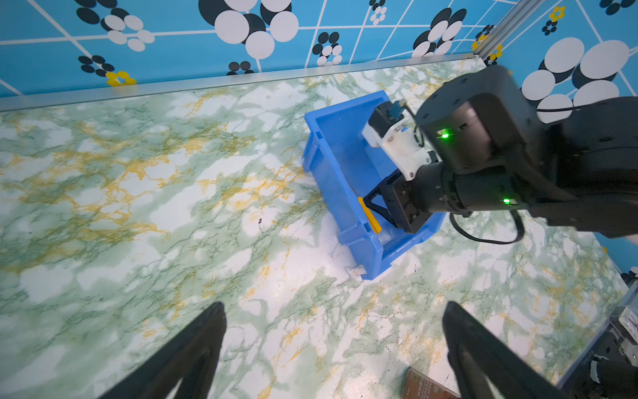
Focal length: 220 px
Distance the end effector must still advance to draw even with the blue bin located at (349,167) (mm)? Roughly 346 mm.
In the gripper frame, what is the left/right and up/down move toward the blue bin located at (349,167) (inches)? Right 1.7 in, down 2.9 in.
